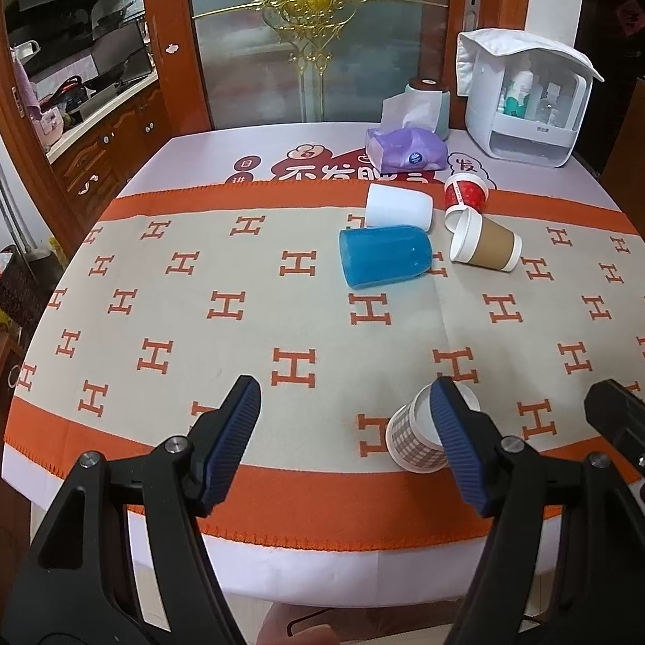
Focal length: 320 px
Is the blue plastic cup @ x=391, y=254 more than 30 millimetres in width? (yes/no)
Yes.

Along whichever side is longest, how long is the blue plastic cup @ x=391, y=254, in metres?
0.112 metres.

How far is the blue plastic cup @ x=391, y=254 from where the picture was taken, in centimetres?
37.5 centimetres.

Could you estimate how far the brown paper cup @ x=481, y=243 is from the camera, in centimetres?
38.7 centimetres.

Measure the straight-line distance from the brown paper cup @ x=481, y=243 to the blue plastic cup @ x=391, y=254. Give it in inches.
4.8 inches.

